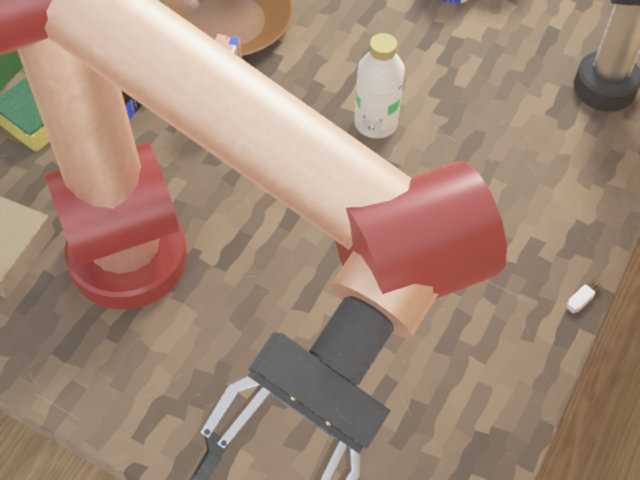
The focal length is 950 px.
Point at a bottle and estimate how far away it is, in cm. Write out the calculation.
Position in the image: (379, 88)
Edges: (357, 83), (401, 88)
Span in pixels = √((401 - 357)² + (88 - 83)²) = 44 px
True span ≈ 5.1 cm
Depth = focal length × true span / span in pixels = 950 × 5.1 / 44 = 110.1 cm
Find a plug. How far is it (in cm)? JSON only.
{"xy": [583, 296], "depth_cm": 103.5}
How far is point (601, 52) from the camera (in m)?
1.15
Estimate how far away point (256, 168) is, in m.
0.74
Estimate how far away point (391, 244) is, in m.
0.71
